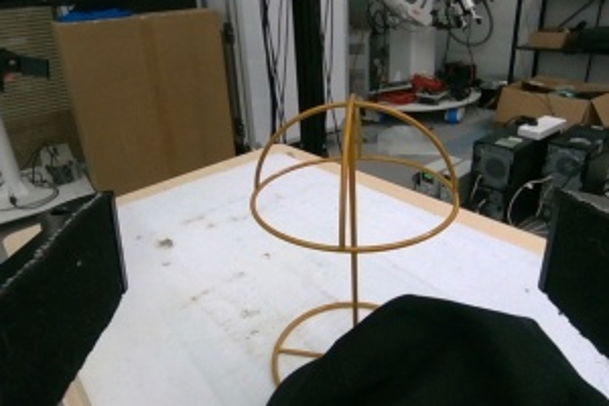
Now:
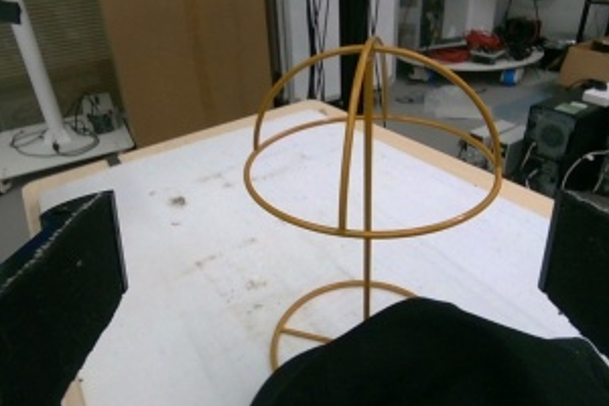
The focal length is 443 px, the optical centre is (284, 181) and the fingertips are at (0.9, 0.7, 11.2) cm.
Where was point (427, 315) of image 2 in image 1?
[418, 305]
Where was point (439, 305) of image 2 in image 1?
[427, 298]
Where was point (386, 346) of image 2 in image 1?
[388, 332]
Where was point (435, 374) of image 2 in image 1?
[429, 349]
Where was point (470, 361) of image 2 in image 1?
[455, 336]
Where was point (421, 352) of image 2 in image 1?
[416, 334]
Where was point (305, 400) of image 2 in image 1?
[325, 386]
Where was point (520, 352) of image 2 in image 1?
[493, 327]
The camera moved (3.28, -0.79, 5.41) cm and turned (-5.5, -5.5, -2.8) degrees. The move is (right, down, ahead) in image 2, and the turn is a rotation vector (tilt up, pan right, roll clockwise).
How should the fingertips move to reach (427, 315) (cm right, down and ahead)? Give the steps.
Match in image 1: (418, 305)
Lens distortion: small
Without the rotation = (418, 305) rotated by (5.5, 5.5, 2.8) degrees = (457, 271)
Disparity in y = 271 − 315 = -44 px
Pixels from centre = 271 − 181 = 90 px
Depth = (focal length × move down − pixels from centre × move ahead) / disparity = (443 × (-0.79) − 90 × 5.41) / (-44) = (-349.97 − 486.9) / (-44) = -836.87 / (-44) = 19.0 cm
Right of the camera = (x − centre x) × depth / focal length = (427 − 284) × 19.0 / 443 = 6.1 cm
Down from the camera = (y − centre y) × depth / focal length = (315 − 181) × 19.0 / 443 = 5.7 cm
Offset = (right, down, depth) − fingertips = (6.1, 5.7, 19.0) − (0.9, 0.7, 11.2) = (5.2, 5.0, 7.8) cm
If I closed now, would that point be between the fingertips? no
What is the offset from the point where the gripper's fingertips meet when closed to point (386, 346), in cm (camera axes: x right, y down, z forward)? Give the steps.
Match in image 1: (388, 332)
Lens distortion: small
Without the rotation = (388, 332) rotated by (5.5, 5.5, 2.8) degrees = (424, 295)
Disparity in y = 295 − 346 = -51 px
Pixels from centre = 295 − 181 = 114 px
Depth = (focal length × move down − pixels from centre × move ahead) / disparity = (443 × (-0.79) − 114 × 5.41) / (-51) = (-349.97 − 616.74) / (-51) = -966.71 / (-51) = 19.0 cm
Right of the camera = (x − centre x) × depth / focal length = (386 − 284) × 19.0 / 443 = 4.4 cm
Down from the camera = (y − centre y) × depth / focal length = (346 − 181) × 19.0 / 443 = 7.1 cm
Offset = (right, down, depth) − fingertips = (4.4, 7.1, 19.0) − (0.9, 0.7, 11.2) = (3.5, 6.4, 7.8) cm
If I closed now, would that point be between the fingertips? no
